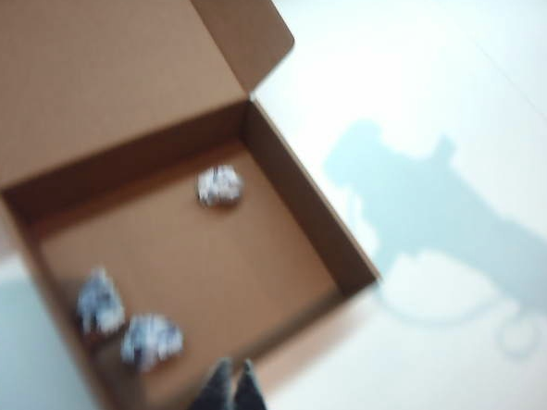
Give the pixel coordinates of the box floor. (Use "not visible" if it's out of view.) (194, 266)
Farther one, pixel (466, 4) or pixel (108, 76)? Pixel (466, 4), by depth.
